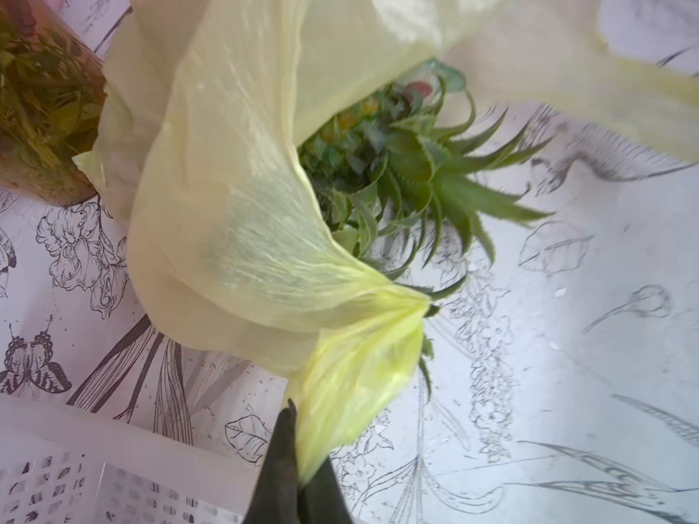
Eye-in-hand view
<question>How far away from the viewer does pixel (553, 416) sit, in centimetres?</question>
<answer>22.9 cm</answer>
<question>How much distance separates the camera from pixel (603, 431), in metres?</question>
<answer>0.227 m</answer>
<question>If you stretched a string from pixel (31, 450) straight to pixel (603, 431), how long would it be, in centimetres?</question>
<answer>36.0 cm</answer>
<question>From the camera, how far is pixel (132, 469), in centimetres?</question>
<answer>13.6 cm</answer>
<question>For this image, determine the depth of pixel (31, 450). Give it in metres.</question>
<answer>0.179 m</answer>
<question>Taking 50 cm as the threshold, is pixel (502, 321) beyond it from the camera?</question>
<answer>No</answer>
